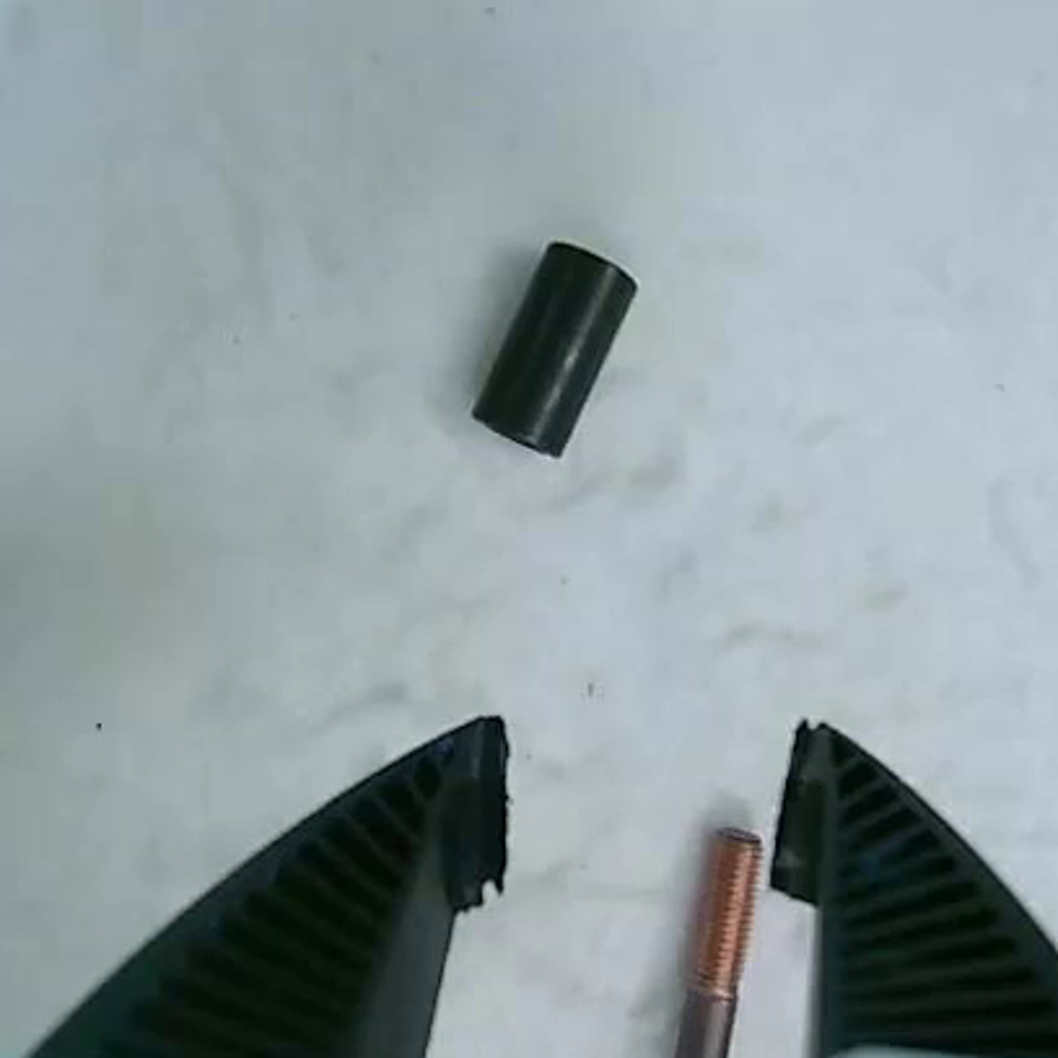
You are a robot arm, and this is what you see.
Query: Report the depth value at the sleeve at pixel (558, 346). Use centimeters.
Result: About 19.9 cm
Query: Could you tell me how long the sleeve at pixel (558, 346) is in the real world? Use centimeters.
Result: About 3.4 cm
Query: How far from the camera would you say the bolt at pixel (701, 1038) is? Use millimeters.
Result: About 218 mm
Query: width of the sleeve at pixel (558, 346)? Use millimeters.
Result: About 17 mm
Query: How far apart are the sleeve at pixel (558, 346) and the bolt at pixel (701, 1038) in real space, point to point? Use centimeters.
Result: About 12.9 cm
